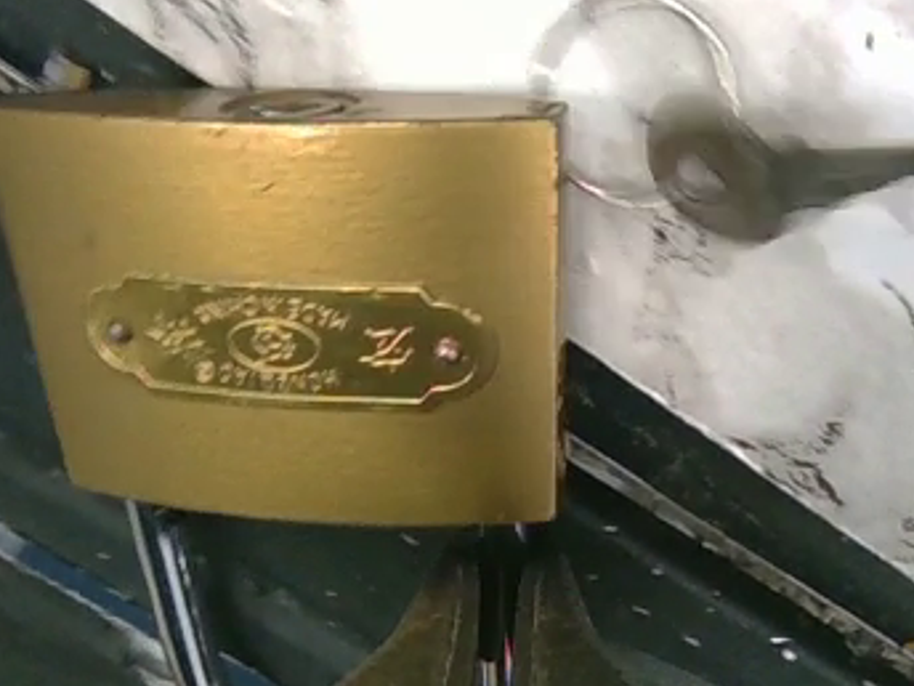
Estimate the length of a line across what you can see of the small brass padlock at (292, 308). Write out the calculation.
Actual size ≈ 6.4 cm
Edge pixels: (27, 308), (556, 308)
Apparent size = 556 - 27 = 529 px
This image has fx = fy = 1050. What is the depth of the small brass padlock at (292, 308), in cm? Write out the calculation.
Depth = focal length · actual size / apparent size = 1050 · 6.4 / 529 = 12.7 cm
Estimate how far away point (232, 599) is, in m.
0.16
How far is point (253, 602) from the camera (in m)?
0.16
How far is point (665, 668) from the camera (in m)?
0.16
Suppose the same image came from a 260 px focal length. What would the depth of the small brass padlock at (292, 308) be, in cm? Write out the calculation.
Depth = focal length · actual size / apparent size = 260 · 6.4 / 529 = 3.1 cm
